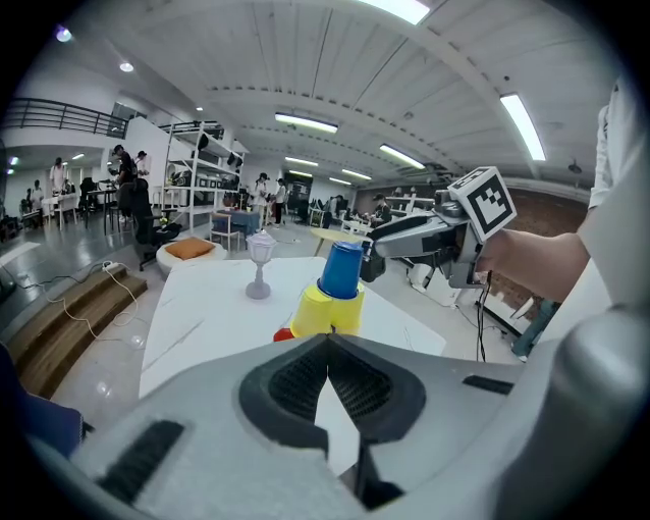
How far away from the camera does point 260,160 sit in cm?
512.3

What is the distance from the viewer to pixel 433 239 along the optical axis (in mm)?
165

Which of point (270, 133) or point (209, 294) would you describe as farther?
point (270, 133)

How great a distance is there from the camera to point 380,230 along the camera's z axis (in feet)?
0.827

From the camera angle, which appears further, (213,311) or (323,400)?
(213,311)

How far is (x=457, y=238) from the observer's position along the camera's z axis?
0.155m

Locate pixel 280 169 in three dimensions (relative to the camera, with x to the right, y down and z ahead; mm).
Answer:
(-1690, -3444, 5265)

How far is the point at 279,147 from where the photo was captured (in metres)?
4.686

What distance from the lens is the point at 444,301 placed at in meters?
2.238

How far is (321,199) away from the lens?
17.905ft

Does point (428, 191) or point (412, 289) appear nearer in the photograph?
point (412, 289)

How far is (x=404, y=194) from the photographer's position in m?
4.550

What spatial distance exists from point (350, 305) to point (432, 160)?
4.657 meters

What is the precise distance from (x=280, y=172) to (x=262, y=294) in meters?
6.133

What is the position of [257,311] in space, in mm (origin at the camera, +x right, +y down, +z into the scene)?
(-176, 134, 370)

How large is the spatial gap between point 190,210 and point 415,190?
18.113 ft

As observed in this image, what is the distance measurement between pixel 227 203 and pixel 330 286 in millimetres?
3161

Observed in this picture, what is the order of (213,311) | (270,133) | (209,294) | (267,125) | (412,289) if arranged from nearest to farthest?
(213,311) → (209,294) → (412,289) → (267,125) → (270,133)

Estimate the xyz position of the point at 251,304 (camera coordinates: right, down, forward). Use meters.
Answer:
(-0.200, 0.121, 0.387)

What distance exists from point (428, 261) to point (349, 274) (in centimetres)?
13.3

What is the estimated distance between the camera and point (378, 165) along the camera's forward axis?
4840mm

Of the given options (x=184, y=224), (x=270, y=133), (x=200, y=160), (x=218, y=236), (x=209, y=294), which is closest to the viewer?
(x=209, y=294)

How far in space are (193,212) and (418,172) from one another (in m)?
5.523
